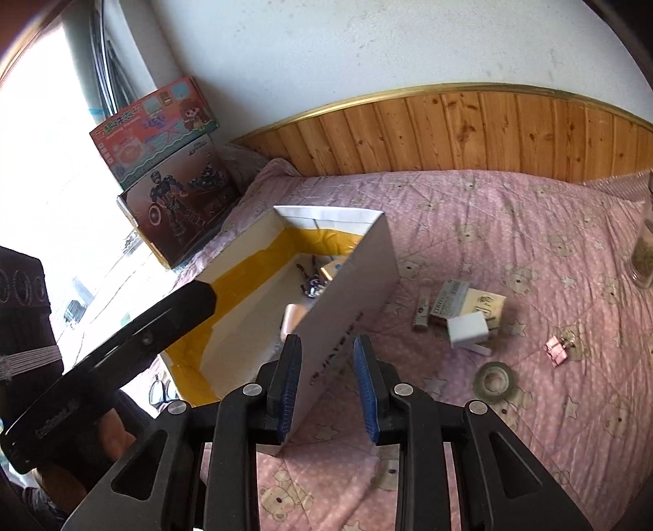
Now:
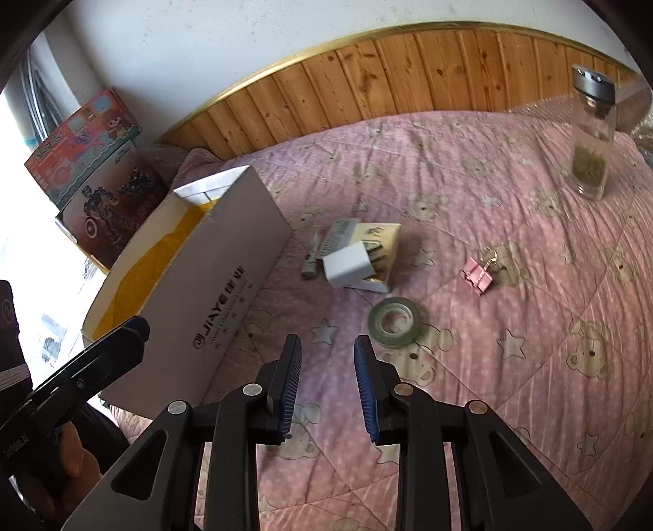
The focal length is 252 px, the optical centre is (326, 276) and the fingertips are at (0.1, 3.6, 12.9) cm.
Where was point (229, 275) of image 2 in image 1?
[352, 319]
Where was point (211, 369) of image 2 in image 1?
[313, 403]
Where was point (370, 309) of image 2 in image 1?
[475, 368]
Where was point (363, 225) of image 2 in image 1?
[475, 291]
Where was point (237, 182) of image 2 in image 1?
[373, 229]
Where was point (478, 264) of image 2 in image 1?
[558, 341]
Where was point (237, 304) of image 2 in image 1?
[350, 345]
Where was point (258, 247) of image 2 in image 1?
[377, 293]
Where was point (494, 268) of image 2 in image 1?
[566, 345]
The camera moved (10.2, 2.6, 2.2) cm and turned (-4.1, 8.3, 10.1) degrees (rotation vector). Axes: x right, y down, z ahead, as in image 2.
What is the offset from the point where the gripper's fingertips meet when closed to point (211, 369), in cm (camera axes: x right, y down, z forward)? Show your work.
Same point in image 1: (313, 403)
Lens distortion: too large to triangulate
Depth by eye ≈ 25.1 cm
Right of the camera ≈ -13.1 cm
Down from the camera ≈ 10.6 cm
Offset = (right, down, depth) − fingertips = (-13.1, 10.6, 25.1) − (0.1, 3.6, 12.9) = (-13.2, 7.0, 12.2) cm
Between the fingers? no
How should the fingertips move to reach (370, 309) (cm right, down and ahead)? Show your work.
Same point in image 1: (475, 368)
Lens distortion: too large to triangulate
Depth by eye ≈ 23.8 cm
Right of the camera = (x − centre x) × depth / focal length = (370 − 326) × 23.8 / 252 = 4.2 cm
Down from the camera = (y − centre y) × depth / focal length = (309 − 276) × 23.8 / 252 = 3.1 cm
Offset = (right, down, depth) − fingertips = (4.2, 3.1, 23.8) − (0.1, 3.6, 12.9) = (4.1, -0.5, 10.9) cm
Between the fingers? no
